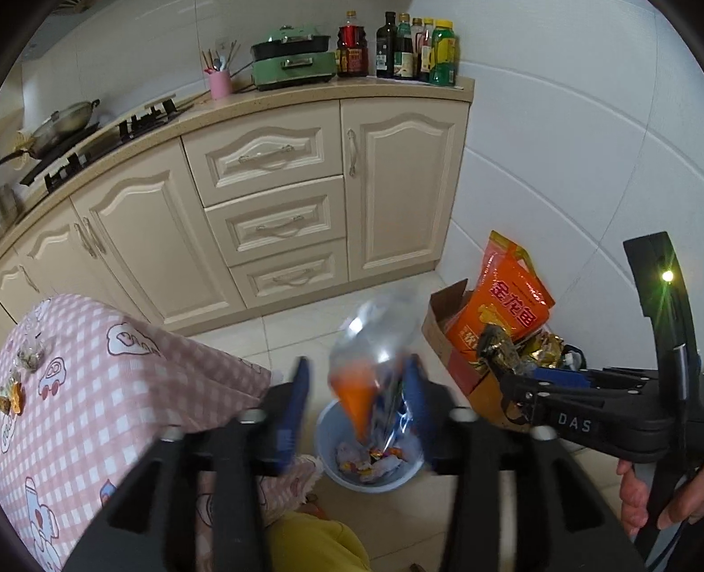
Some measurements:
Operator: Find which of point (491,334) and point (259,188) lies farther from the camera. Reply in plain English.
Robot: Point (259,188), it's more distant.
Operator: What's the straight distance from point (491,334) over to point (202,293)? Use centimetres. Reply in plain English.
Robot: Around 90.6 centimeters.
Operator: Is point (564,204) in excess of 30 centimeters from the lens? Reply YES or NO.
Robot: YES
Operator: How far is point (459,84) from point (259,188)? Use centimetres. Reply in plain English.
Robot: Best guess: 68.9 centimeters.
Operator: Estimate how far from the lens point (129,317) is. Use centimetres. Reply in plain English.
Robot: 21.2 centimeters, roughly.
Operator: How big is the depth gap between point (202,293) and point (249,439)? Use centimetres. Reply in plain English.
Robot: By about 78.6 centimeters.
